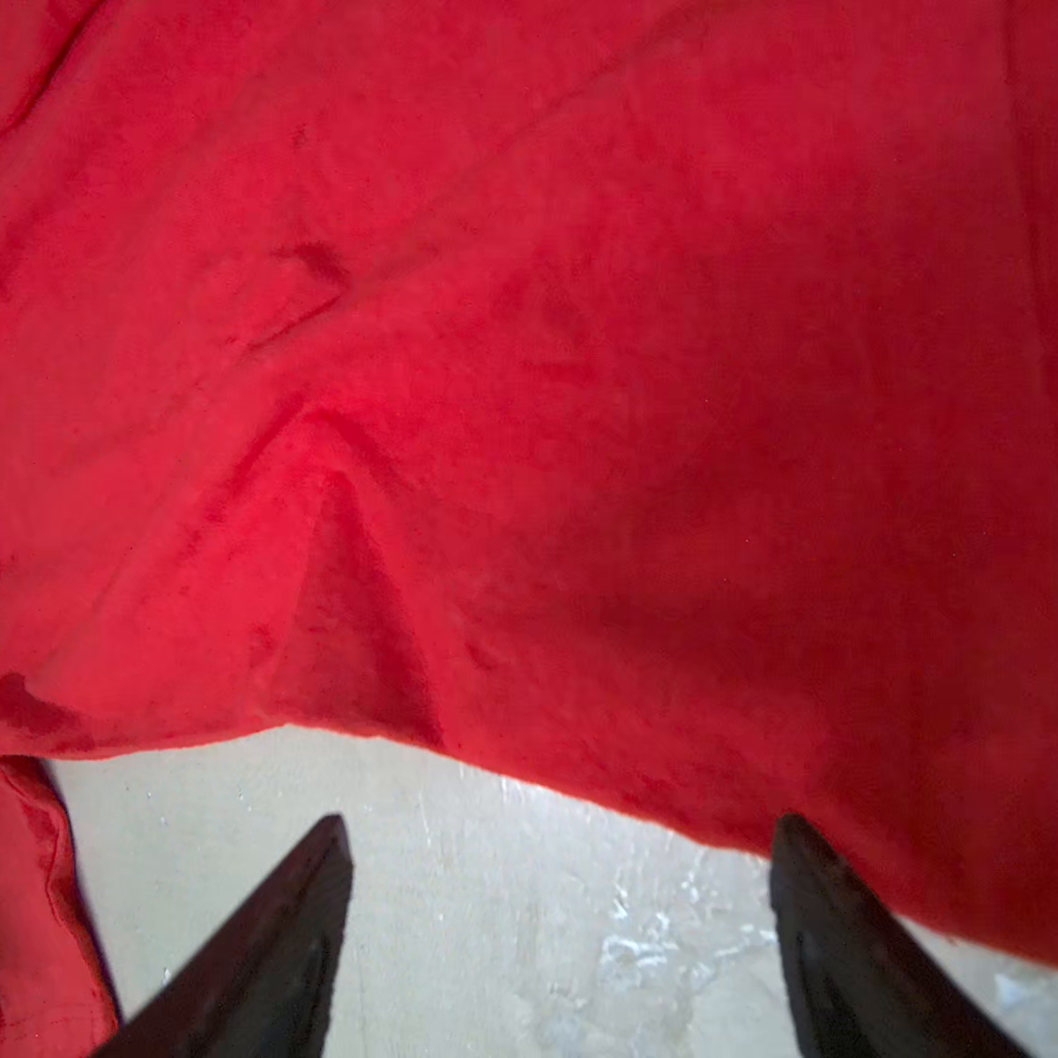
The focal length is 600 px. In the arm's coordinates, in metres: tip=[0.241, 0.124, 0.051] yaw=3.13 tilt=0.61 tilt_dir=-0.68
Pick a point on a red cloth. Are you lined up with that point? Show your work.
Red cloth: pixel (544, 391)
Going straight down, the gripper lands at: (634, 761)
Gap right in the picture ≈ -0.019 m
Gap up in the picture ≈ 0.073 m
Picture right, in the arm's axes = (cos(yaw), sin(yaw)) = (cos(3.13), sin(3.13)) = (-1.000, 0.012)
Picture up, in the arm's axes = (-sin(yaw), cos(yaw)) = (-0.012, -1.000)
Move = gap right × picture right + gap up × picture up = -0.019 × (-1.000, 0.012) + 0.073 × (-0.012, -1.000) = (0.018, -0.073) m
Target = tip + move = (0.241, 0.124) + (0.018, -0.073) = (0.259, 0.051) m
Length of the move = √(0.018² + (-0.073)²) = 0.075 m
Lined up (within 0.02 m)? 0.075 ≥ 0.02, so no
